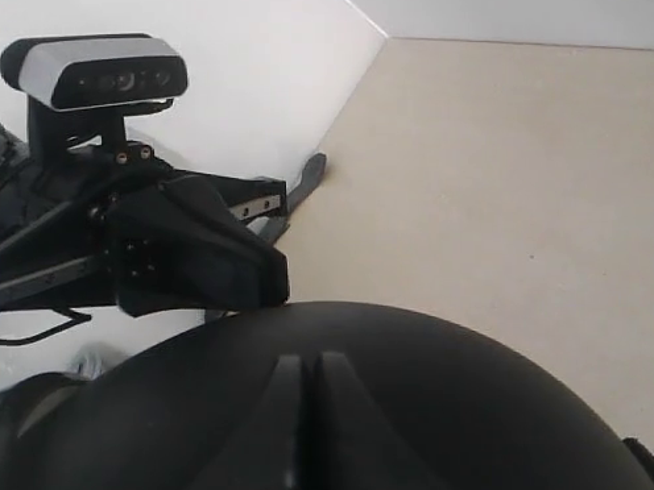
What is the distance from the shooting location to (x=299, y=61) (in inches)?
39.25

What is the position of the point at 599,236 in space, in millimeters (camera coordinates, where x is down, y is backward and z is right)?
(-7, -554, 228)

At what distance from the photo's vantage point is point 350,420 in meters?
0.091

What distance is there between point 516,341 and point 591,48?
32.5 cm

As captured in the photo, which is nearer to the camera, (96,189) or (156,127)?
(96,189)

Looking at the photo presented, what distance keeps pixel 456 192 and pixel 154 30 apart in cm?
47.3

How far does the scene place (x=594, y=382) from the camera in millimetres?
493

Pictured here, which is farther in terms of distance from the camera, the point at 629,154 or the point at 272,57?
the point at 272,57

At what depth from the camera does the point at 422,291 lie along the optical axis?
2.249 feet

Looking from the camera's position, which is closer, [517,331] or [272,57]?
[517,331]

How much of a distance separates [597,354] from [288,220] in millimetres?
579

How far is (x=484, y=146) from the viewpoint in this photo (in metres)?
0.727

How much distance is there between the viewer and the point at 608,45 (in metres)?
0.651

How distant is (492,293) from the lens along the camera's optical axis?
24.08 inches

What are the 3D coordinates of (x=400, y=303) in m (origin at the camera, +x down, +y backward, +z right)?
(0.063, -0.704, 0.079)

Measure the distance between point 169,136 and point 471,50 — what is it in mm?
434

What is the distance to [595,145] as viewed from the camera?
60.5 cm

